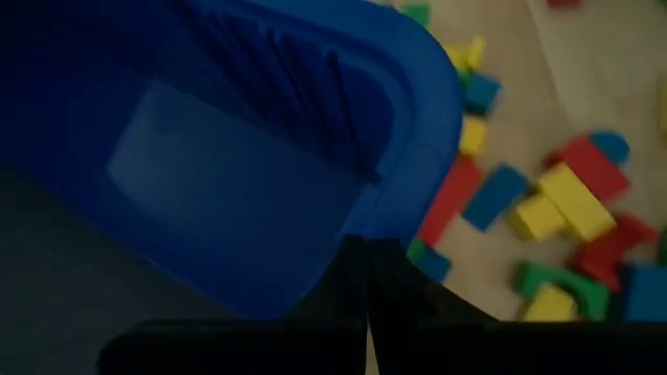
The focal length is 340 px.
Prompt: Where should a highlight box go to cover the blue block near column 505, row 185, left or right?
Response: Right.

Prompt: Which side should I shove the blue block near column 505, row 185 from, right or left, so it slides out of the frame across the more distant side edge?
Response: Right.

